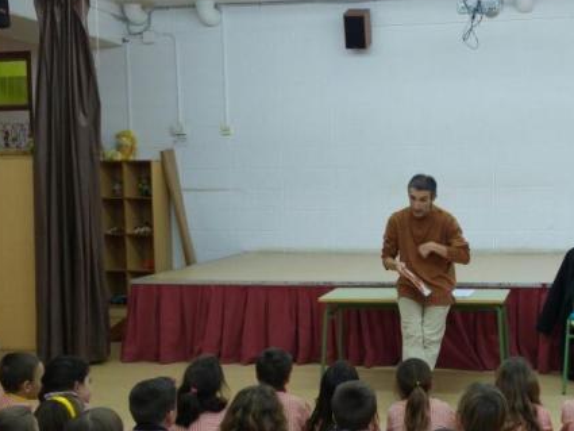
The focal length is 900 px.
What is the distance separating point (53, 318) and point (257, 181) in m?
2.83

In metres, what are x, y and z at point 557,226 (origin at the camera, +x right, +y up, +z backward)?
(2.48, -0.09, -8.05)

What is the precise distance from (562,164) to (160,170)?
368cm

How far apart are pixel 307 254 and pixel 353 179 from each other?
84 centimetres

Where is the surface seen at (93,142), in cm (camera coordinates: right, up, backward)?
(-138, 52, -682)

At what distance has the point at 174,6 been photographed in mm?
8985

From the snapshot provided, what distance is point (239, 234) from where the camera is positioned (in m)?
8.96

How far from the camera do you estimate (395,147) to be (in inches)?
333

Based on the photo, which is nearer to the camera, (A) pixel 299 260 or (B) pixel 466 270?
(B) pixel 466 270

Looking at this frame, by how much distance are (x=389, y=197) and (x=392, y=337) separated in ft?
8.23

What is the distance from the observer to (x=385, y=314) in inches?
245

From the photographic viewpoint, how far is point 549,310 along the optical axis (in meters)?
5.60

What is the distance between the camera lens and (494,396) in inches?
107

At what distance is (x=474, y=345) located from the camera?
6056mm

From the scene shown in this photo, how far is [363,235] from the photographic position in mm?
8591

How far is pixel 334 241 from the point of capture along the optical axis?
8675 mm

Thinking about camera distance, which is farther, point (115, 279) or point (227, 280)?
point (115, 279)

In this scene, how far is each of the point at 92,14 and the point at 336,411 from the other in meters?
6.55

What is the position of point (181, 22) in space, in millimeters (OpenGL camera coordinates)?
(-991, 1855, -9001)

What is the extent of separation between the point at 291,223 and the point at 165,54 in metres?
2.04

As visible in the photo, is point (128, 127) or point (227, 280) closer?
point (227, 280)
